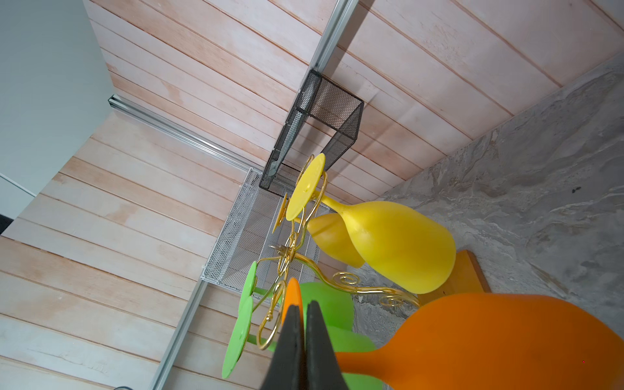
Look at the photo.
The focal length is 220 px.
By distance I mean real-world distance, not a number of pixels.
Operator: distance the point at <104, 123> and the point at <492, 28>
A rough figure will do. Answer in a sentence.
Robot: I'd say 103 cm.
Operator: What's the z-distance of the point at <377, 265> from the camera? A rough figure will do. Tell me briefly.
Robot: 23 cm or so.
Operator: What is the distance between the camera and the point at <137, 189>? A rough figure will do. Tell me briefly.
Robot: About 69 cm.
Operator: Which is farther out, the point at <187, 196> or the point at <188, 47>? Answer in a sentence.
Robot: The point at <187, 196> is further away.
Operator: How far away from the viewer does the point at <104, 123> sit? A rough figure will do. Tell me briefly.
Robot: Roughly 73 cm.
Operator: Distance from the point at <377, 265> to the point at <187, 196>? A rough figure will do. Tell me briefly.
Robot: Somewhere around 68 cm.
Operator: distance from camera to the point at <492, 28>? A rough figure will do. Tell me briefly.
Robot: Roughly 35 cm.
